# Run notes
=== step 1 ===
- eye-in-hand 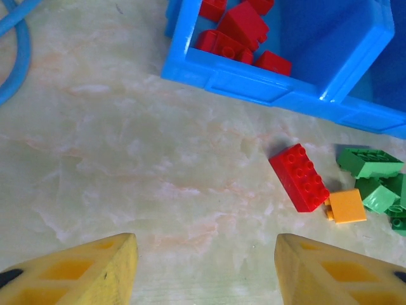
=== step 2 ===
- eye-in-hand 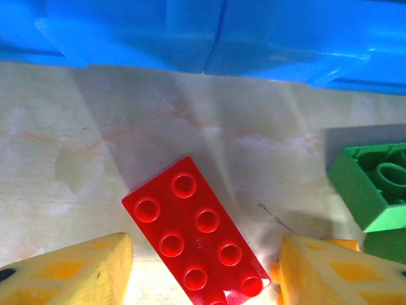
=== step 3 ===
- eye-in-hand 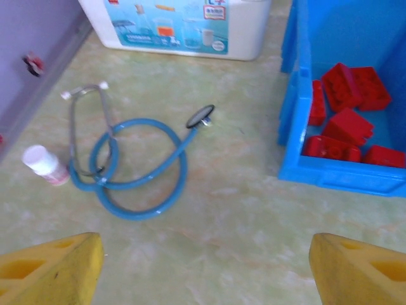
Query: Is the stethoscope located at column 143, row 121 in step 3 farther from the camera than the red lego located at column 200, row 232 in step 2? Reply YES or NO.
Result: YES.
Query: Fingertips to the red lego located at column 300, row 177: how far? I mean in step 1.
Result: 17.2 centimetres.
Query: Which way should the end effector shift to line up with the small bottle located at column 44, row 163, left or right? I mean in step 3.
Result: Left.
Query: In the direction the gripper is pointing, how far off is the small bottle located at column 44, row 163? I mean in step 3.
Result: 15.8 centimetres.
